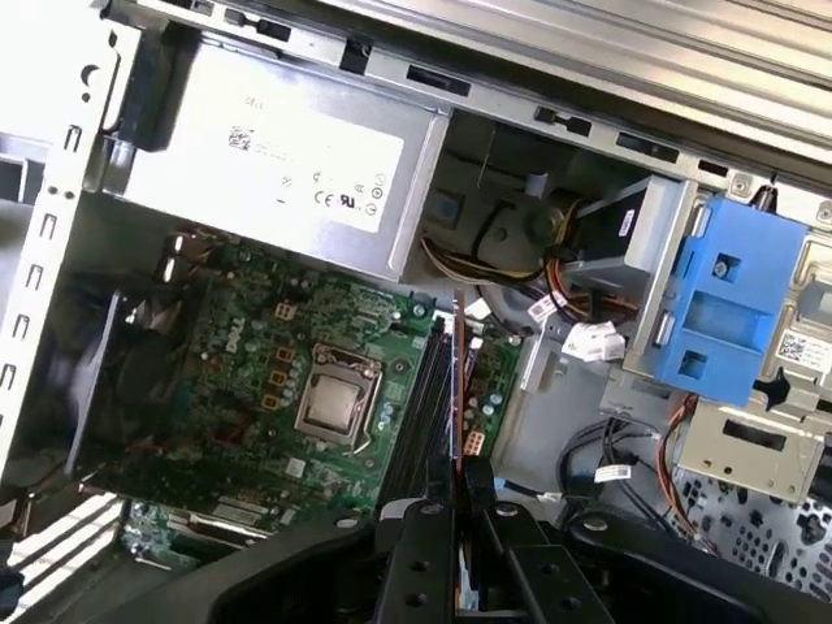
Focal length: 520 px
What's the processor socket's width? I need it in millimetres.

50 mm.

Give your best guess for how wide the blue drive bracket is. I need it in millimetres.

46 mm.

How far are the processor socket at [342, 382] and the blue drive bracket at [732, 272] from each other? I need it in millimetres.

251 mm.

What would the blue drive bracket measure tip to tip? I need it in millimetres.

80 mm.

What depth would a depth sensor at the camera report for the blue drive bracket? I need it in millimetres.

217 mm.

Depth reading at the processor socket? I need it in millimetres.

370 mm.

